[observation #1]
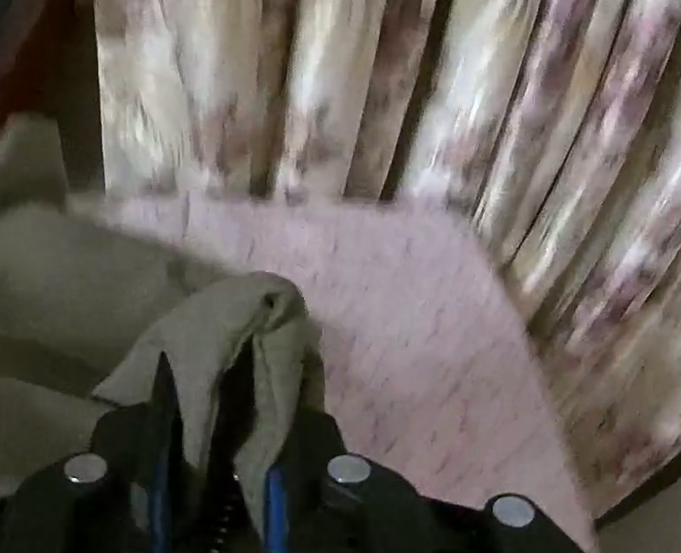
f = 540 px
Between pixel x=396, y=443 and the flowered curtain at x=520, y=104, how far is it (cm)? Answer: 24.8 centimetres.
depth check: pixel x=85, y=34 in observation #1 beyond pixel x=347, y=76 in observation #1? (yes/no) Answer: Yes.
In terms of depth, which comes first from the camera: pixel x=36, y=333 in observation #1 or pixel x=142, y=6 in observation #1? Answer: Pixel x=36, y=333 in observation #1.
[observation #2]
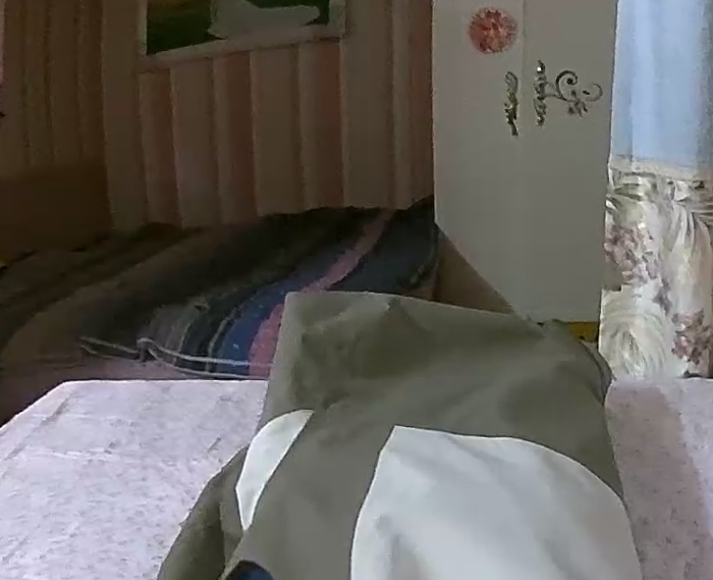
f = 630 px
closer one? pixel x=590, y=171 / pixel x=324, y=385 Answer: Pixel x=324, y=385.
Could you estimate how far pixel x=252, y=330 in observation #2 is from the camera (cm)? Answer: 161.8 centimetres.
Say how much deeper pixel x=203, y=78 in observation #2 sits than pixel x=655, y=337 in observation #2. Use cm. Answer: 278.6 centimetres.
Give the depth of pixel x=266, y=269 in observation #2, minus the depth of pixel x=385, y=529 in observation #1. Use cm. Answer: 214.5 centimetres.
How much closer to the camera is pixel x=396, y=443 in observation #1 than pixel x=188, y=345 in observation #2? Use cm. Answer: 135.3 centimetres.
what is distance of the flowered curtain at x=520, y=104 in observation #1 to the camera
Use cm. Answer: 36.6 centimetres.
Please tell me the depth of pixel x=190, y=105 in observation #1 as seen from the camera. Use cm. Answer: 33.0 centimetres.
